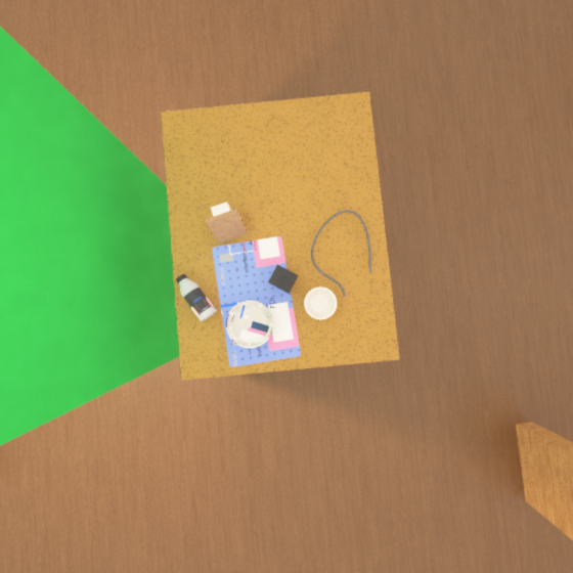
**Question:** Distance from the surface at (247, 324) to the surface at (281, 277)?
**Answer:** 16.6 centimetres

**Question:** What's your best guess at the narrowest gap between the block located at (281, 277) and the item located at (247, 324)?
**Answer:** 5.9 centimetres

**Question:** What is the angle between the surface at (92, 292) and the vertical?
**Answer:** 0 deg

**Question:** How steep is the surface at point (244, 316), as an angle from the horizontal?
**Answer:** 1 deg

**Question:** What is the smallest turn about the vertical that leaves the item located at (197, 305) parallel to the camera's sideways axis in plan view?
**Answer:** 53 deg

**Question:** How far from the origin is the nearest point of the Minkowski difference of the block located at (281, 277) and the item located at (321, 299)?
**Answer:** 4.5 centimetres

